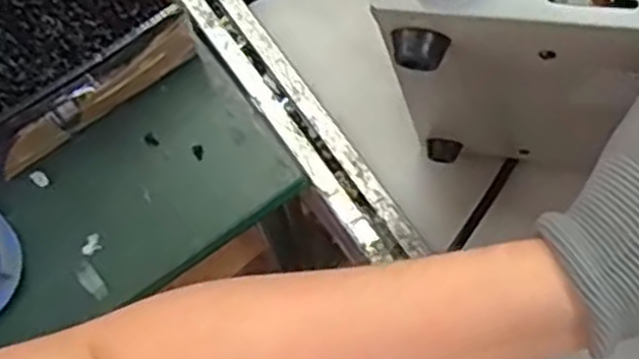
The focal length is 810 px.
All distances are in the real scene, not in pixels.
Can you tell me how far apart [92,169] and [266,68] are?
0.148m

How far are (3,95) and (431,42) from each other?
32.6 centimetres

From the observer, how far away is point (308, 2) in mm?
643

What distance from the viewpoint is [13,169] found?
56.8 centimetres

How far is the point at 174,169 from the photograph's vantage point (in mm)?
579

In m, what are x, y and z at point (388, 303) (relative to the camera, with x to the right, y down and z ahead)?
(0.027, 0.048, 0.310)

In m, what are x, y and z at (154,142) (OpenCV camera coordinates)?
(-0.115, -0.025, 0.586)

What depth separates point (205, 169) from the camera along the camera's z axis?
22.71 inches

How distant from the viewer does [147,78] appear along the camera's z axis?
0.584 m

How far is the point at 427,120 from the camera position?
0.554 m

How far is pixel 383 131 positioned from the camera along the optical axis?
0.588 meters

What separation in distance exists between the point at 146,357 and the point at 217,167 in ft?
0.843

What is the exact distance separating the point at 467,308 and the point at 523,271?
25 millimetres

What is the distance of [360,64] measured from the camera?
62.8 centimetres

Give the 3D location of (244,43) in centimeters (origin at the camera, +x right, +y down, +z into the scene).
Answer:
(-5.5, -10.3, 63.4)

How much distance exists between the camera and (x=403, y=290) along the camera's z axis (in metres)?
0.309
